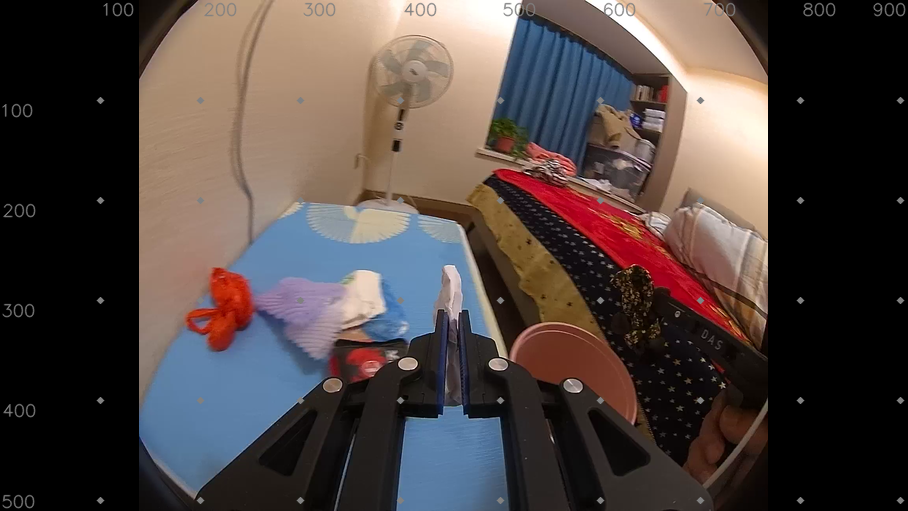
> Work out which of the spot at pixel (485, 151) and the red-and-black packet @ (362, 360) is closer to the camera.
The red-and-black packet @ (362, 360)
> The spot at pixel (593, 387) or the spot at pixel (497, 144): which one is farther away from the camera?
The spot at pixel (497, 144)
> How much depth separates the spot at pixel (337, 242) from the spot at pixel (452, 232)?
11.1 centimetres
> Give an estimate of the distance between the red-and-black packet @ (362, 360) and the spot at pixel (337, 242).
32.5 centimetres
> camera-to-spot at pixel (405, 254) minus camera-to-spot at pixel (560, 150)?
-173.5 centimetres
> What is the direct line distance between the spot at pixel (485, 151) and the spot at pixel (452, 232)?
123.5 centimetres
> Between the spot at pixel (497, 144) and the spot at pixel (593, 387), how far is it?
182.1 centimetres
